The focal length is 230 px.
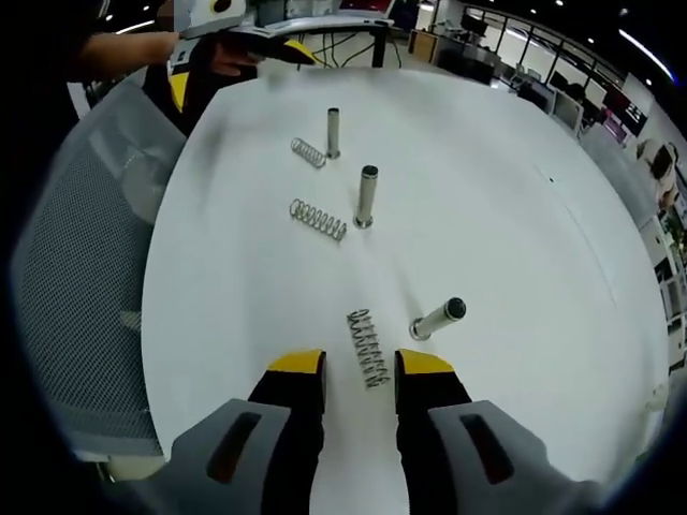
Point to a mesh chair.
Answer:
(85, 269)

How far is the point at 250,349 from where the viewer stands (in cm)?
13.5

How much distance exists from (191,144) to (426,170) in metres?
0.345

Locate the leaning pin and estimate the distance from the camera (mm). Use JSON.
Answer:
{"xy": [437, 319], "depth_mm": 113}

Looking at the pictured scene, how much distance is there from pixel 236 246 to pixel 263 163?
11.0cm

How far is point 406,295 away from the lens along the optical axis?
16.1 cm

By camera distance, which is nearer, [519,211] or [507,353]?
[507,353]

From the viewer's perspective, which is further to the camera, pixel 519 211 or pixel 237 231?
pixel 519 211

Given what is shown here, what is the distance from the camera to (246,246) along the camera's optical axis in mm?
175

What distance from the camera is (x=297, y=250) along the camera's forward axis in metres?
0.175

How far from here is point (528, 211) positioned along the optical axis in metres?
0.220

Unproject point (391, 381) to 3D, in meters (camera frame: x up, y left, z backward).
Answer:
(-0.083, -0.025, -0.130)

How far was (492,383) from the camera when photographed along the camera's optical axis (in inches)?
4.97

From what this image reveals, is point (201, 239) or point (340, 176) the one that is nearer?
point (201, 239)

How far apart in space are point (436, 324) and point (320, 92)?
0.421m

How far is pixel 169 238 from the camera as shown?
174 millimetres

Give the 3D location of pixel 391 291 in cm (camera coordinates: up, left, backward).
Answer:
(-2.8, -2.8, -16.2)

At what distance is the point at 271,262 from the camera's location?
0.554ft

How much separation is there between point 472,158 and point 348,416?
1.051 feet
